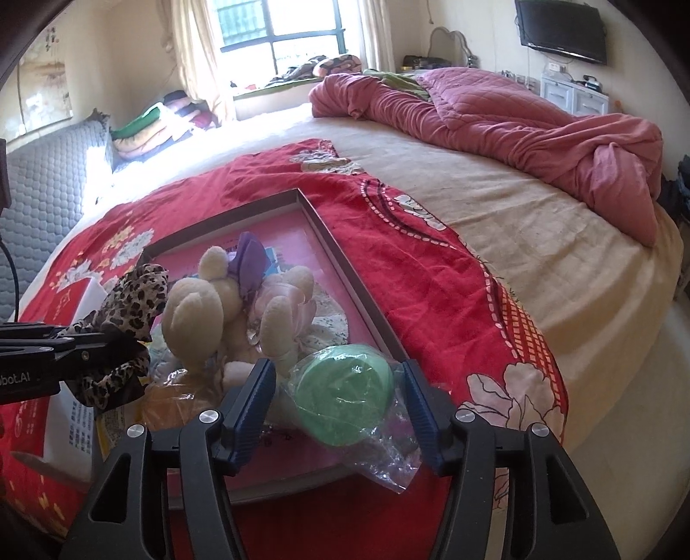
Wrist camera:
Question: What's the length of the vector from the bagged green ball at (345, 405) to the plush rabbit at (202, 318)? Give it in cm. Answer in JSON.
Answer: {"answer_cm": 8}

Question: What's the length of the vector from pixel (406, 511) to pixel (431, 93)? Give it in cm. Answer in JSON.
Answer: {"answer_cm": 97}

Question: What's the length of the vector from pixel (158, 406) to pixel (277, 100)? Give it in cm. Answer in JSON.
Answer: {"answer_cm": 303}

Question: What's the length of the vector from pixel (234, 401) to pixel (256, 305)? Give it in cm. Answer in JSON.
Answer: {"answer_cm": 8}

Question: Camera distance of pixel (277, 100)? Give it in cm. Answer in JSON.
Answer: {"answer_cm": 221}

Question: What's the depth of the bagged green ball at (345, 405) in this frame? Give it in cm. Answer in JSON.
Answer: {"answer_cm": 10}

